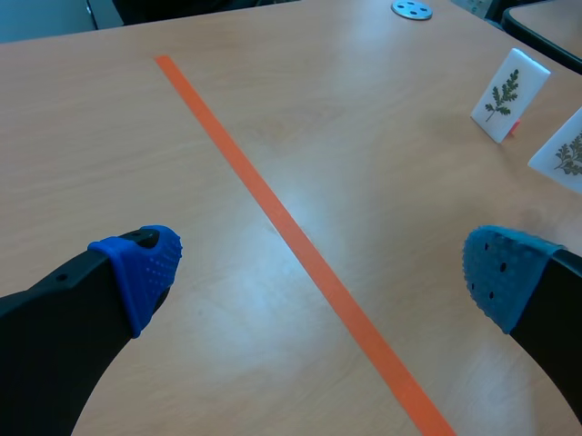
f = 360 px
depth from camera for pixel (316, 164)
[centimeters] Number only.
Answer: 36.9
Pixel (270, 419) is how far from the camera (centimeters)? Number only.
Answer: 22.9
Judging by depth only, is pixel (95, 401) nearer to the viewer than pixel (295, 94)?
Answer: Yes.
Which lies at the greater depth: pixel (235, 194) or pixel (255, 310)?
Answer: pixel (235, 194)
